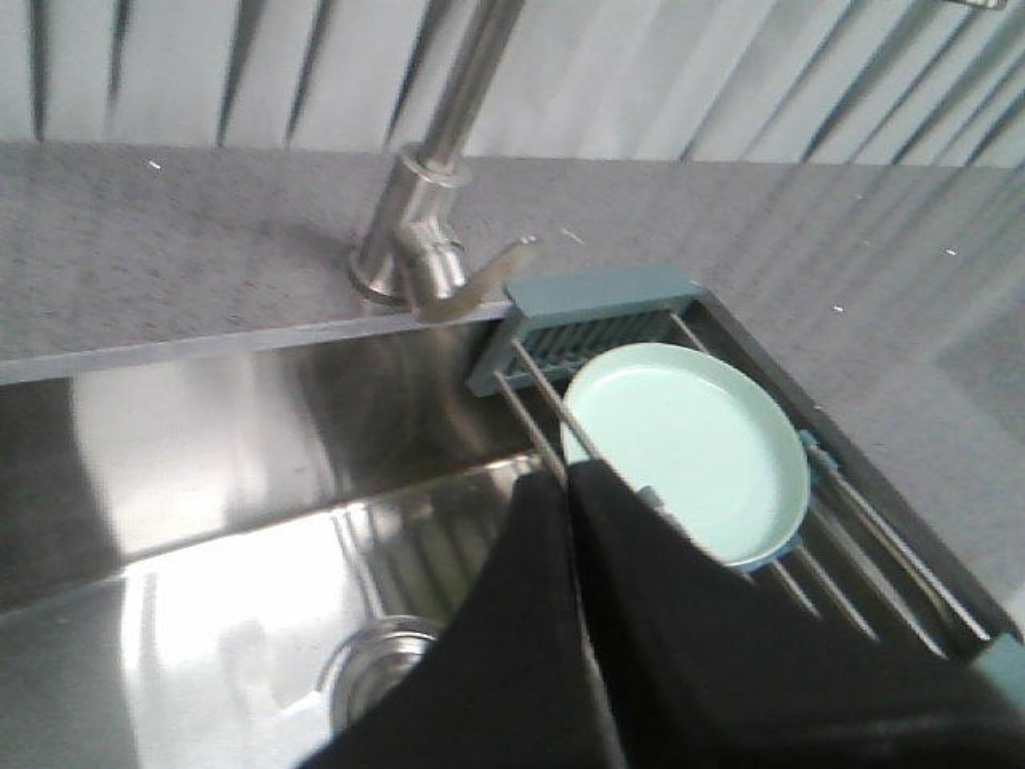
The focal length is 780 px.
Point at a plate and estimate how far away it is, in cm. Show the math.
Position in the image: (675, 417)
Edges: (602, 354), (797, 526)
Size in pixels = √((797 − 602)² + (526 − 354)²) = 260 px
True size ≈ 17.9 cm
Depth = focal length × true size / size in pixels = 780 × 17.9 / 260 = 53.7 cm
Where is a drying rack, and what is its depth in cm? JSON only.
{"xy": [862, 564], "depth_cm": 55.0}
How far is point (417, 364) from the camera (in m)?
0.53
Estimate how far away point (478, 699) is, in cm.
6.5
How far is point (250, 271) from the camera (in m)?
0.45
